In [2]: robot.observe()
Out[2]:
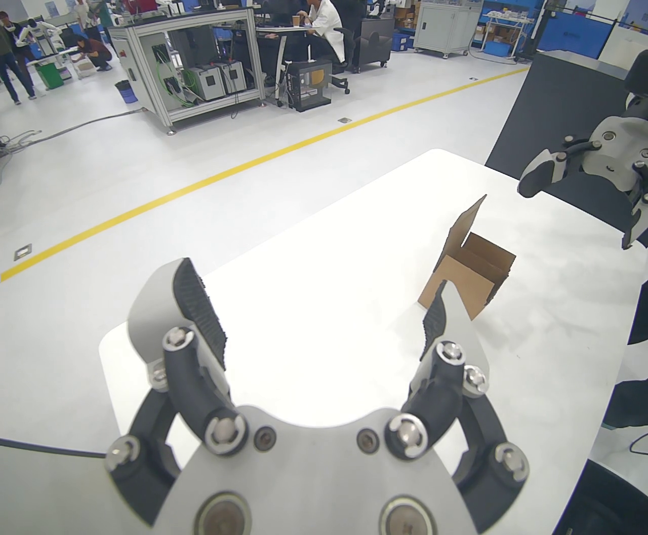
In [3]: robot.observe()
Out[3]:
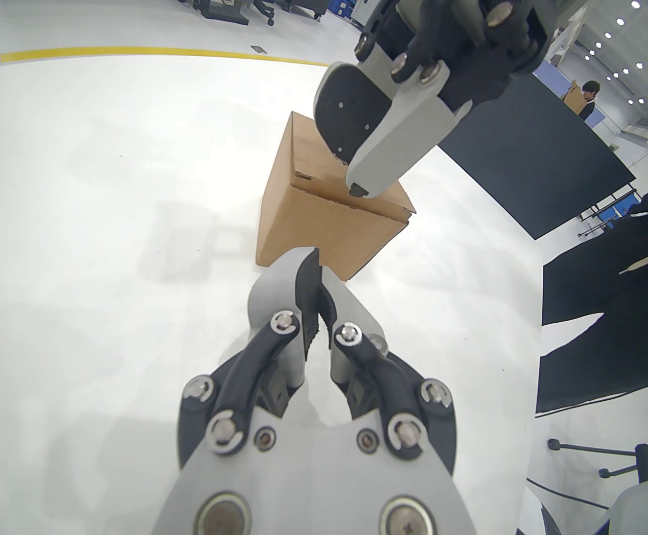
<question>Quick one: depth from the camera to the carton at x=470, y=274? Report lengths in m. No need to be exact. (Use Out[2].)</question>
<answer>The camera is 0.3 m from the carton at x=470, y=274.</answer>
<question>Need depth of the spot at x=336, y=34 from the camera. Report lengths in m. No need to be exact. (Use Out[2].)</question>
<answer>Depth: 2.7 m.</answer>
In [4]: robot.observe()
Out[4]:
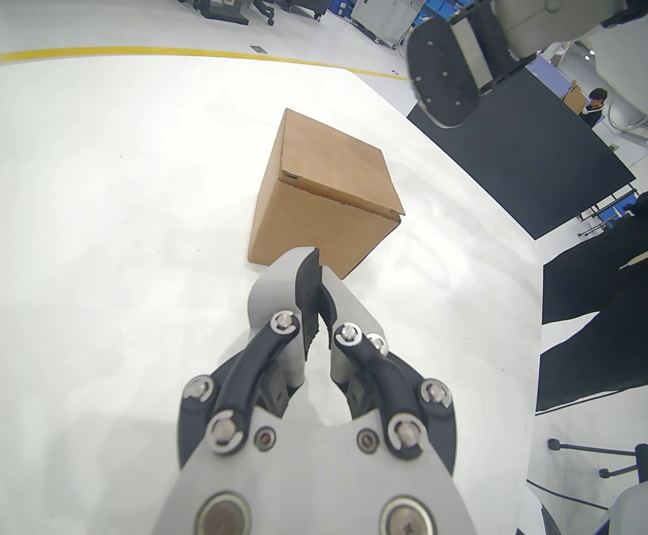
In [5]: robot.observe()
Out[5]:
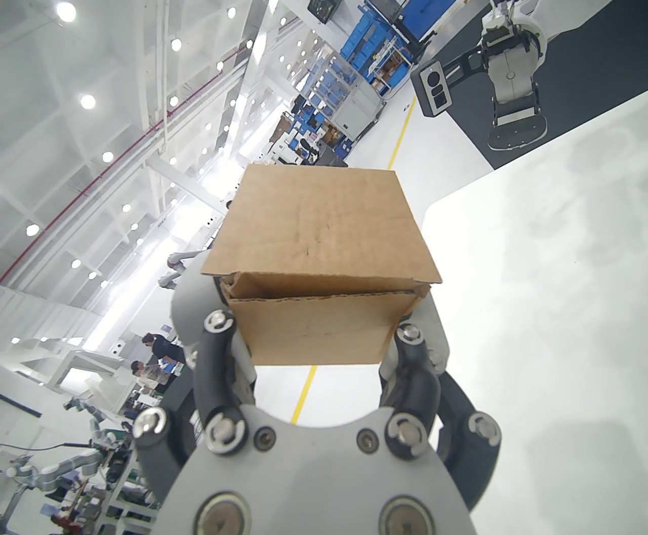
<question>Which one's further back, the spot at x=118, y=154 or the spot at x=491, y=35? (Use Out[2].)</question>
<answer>My answer is the spot at x=491, y=35.</answer>
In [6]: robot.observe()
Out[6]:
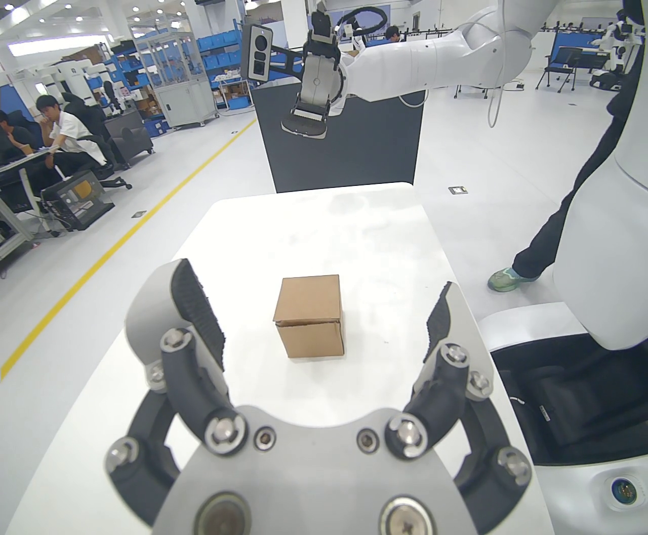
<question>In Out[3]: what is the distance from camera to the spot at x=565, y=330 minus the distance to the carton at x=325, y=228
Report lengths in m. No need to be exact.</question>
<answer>The gap is 1.7 m.</answer>
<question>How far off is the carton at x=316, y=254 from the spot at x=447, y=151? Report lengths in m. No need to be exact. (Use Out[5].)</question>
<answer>Estimated: 2.8 m.</answer>
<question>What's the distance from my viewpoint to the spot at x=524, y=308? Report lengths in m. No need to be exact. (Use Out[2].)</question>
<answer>About 0.4 m from the camera.</answer>
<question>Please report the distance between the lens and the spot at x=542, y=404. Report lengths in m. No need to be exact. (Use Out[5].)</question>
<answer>Close to 0.3 m.</answer>
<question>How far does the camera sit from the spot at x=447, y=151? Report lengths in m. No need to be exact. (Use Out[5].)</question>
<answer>I'd estimate 2.3 m.</answer>
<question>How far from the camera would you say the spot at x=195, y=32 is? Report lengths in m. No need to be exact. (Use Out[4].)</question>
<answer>It's about 1.8 m away.</answer>
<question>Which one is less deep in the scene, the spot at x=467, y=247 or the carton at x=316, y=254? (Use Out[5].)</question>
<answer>It looks like the carton at x=316, y=254 is nearer.</answer>
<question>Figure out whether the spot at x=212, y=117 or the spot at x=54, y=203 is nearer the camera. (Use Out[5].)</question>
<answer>The spot at x=54, y=203, by the look of it.</answer>
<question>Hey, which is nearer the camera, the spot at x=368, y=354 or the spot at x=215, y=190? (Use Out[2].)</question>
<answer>That's the spot at x=368, y=354.</answer>
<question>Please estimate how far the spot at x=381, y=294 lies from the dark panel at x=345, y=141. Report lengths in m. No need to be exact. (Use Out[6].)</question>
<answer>Estimated: 1.0 m.</answer>
